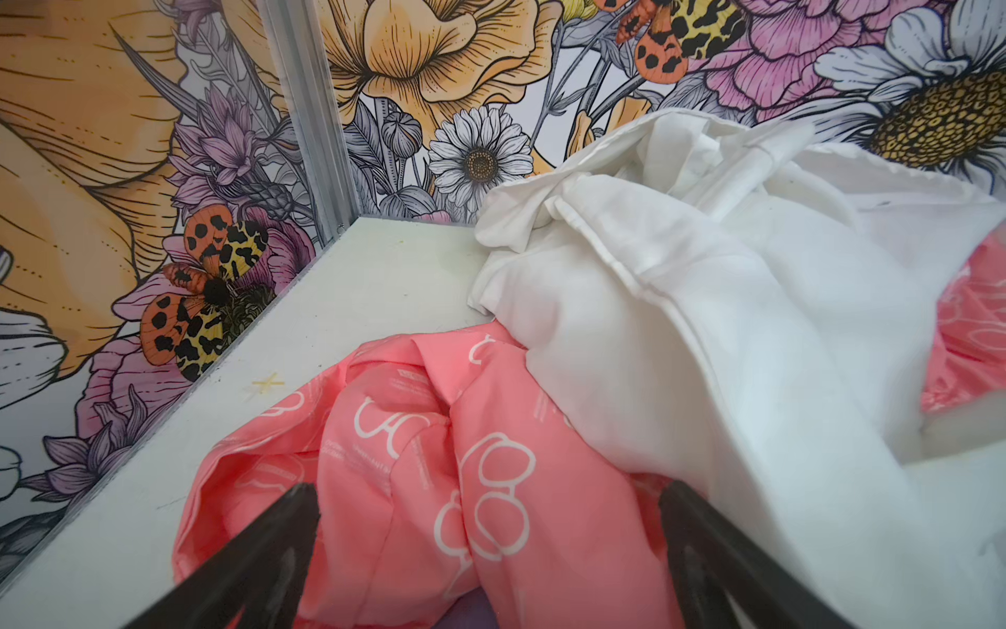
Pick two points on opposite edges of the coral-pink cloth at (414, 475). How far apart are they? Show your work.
True size ~ 16.6 cm
Opposite edges: (197, 475), (627, 475)
Size in pixels = 627 - 197 = 430 px
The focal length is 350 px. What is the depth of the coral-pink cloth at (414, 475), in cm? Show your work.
Depth = focal length * true size / size in pixels = 350 * 16.6 / 430 = 13.5 cm
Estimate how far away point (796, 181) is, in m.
0.200
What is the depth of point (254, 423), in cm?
17.6
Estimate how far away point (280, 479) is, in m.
0.162
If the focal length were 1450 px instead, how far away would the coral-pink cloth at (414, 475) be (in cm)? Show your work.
Depth = focal length * true size / size in pixels = 1450 * 16.6 / 430 = 56.0 cm
